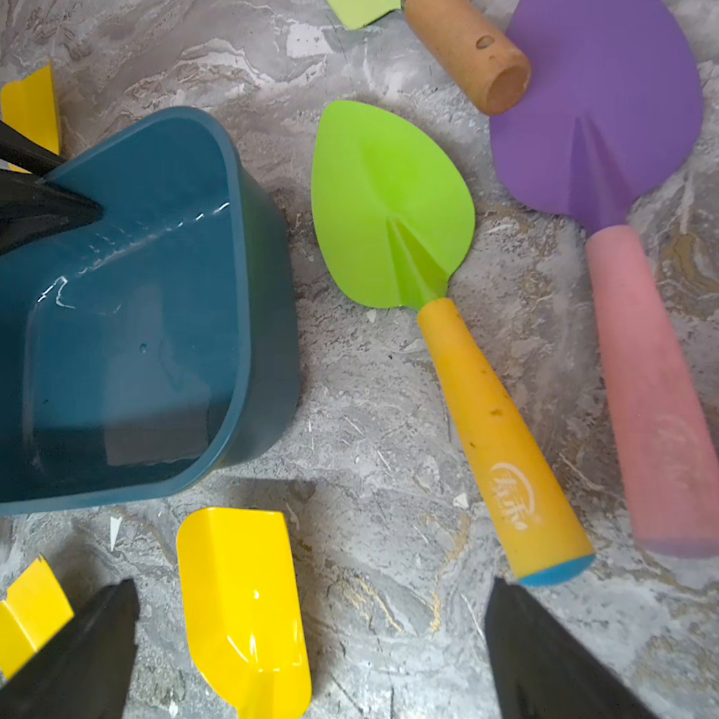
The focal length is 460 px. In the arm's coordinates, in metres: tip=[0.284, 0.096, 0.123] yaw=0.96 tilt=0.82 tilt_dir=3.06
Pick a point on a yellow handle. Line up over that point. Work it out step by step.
Yellow handle: pixel (503, 445)
Spot straight below the gripper: (447, 532)
Offset right in the image: about 0.028 m
Offset up in the image: about 0.032 m
Image right, in the arm's axes = (cos(yaw), sin(yaw)) = (cos(0.96), sin(0.96)) = (0.574, 0.819)
Image up, in the arm's axes = (-sin(yaw), cos(yaw)) = (-0.819, 0.574)
Move = offset right * image right + offset up * image up = 0.028 * (0.574, 0.819) + 0.032 * (-0.819, 0.574) = (-0.010, 0.041) m
New position = tip + move = (0.284, 0.096) + (-0.010, 0.041) = (0.274, 0.137) m
Length of the move = sqrt((-0.010)^2 + 0.041^2) = 0.042 m
Already lined up (within 0.02 m)? 0.042 >= 0.02, so no
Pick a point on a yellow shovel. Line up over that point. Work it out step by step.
Yellow shovel: pixel (242, 605)
Spot straight below the gripper: (447, 532)
Offset right in the image: about -0.100 m
Offset up in the image: about -0.039 m
Image right, in the arm's axes = (cos(yaw), sin(yaw)) = (cos(0.96), sin(0.96)) = (0.574, 0.819)
Image up, in the arm's axes = (-sin(yaw), cos(yaw)) = (-0.819, 0.574)
Move = offset right * image right + offset up * image up = -0.100 * (0.574, 0.819) + (-0.039) * (-0.819, 0.574) = (-0.025, -0.104) m
New position = tip + move = (0.284, 0.096) + (-0.025, -0.104) = (0.259, -0.008) m
Length of the move = sqrt((-0.025)^2 + (-0.104)^2) = 0.107 m
Already lined up (within 0.02 m)? 0.107 >= 0.02, so no
